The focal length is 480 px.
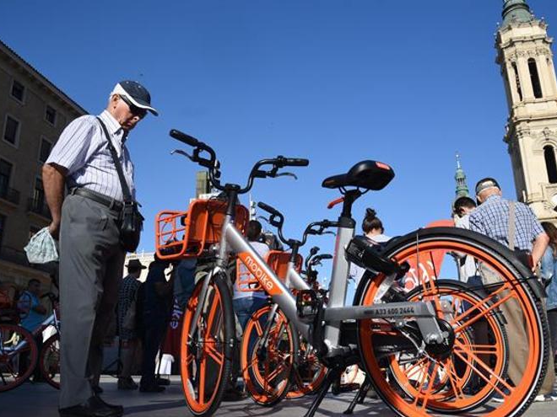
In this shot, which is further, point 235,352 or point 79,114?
point 79,114

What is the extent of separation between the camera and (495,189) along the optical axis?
4.62m

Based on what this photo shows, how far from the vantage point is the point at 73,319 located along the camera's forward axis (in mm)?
2764

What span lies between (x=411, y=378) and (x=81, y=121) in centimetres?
251

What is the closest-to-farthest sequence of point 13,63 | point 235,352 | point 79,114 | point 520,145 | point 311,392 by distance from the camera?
point 235,352
point 311,392
point 13,63
point 79,114
point 520,145

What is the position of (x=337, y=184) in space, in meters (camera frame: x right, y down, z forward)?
(0.31, -0.12, 2.51)

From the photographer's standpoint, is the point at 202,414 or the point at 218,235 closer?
the point at 202,414

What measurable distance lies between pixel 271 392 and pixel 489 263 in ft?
7.58

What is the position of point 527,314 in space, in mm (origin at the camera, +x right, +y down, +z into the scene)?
(1059, 452, 1994)

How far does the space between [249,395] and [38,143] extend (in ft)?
99.1

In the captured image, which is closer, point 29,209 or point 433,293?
point 433,293

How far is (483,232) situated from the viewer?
4404 mm

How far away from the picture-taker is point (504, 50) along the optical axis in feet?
180

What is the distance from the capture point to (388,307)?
218 cm

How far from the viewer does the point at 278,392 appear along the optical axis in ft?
12.3

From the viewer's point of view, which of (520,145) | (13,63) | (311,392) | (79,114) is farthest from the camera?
(520,145)

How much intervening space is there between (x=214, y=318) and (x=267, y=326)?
99 centimetres

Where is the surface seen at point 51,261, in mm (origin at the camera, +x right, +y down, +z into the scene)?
(-1356, 318, 2975)

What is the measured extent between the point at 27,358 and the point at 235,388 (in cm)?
292

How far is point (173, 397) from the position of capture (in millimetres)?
4794

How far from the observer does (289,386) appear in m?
3.83

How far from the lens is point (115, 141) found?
325 cm

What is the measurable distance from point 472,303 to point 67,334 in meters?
2.18
